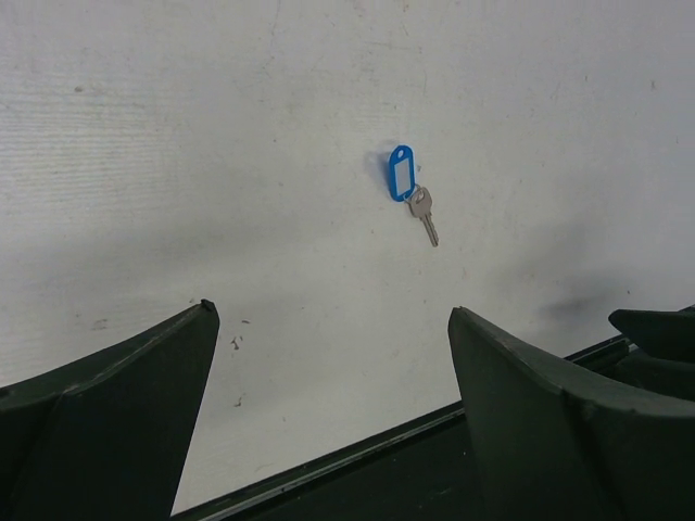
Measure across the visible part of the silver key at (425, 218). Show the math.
True size ≈ 5.3 cm
Endpoints: (416, 189), (435, 246)
Size in pixels = √((435 − 416)² + (246 − 189)²) = 60 px
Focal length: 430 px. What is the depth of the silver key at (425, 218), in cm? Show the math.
Depth = focal length × true size / size in pixels = 430 × 5.3 / 60 = 38.0 cm
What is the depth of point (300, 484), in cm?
33.1
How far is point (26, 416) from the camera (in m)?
0.063
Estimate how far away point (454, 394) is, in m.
0.408
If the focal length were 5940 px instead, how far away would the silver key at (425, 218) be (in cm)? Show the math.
Depth = focal length × true size / size in pixels = 5940 × 5.3 / 60 = 524.7 cm
